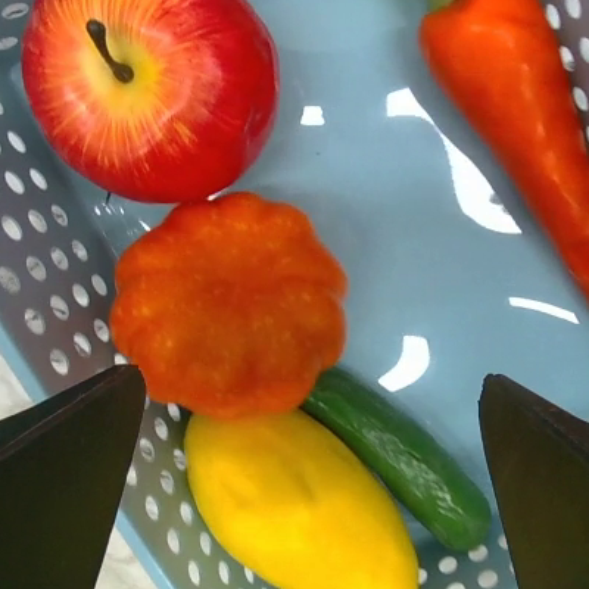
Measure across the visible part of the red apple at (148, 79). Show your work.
Physical size ≈ 7.4 cm
Edge pixels: (24, 79), (277, 79)
Size in the image = 277 - 24 = 253 px
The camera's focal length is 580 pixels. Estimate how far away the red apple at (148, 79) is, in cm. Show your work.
Distance = focal length × physical size / size in the image = 580 × 7.4 / 253 = 17.0 cm
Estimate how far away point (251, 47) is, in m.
0.167
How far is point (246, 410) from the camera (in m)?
0.191
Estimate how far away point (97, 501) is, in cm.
12.1
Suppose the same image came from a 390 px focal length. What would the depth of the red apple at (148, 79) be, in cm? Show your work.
Distance = focal length × physical size / size in the image = 390 × 7.4 / 253 = 11.4 cm
